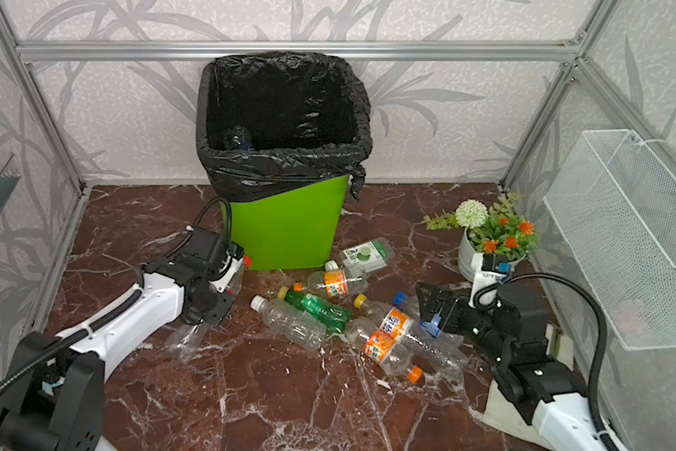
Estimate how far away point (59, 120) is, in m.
1.124
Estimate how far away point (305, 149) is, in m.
0.758
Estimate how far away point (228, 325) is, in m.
0.972
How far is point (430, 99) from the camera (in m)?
1.093
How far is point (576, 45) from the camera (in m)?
0.956
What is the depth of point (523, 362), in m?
0.626
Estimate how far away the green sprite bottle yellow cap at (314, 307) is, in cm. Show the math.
True span ≈ 16.7 cm
Opposite edges: (279, 289), (350, 325)
Span in the image = √((350 − 279)² + (325 − 289)²) = 80 px
Focal length ≈ 450 px
Distance = focal length × true span / span in the image = 450 × 16.7 / 80 = 93.9 cm
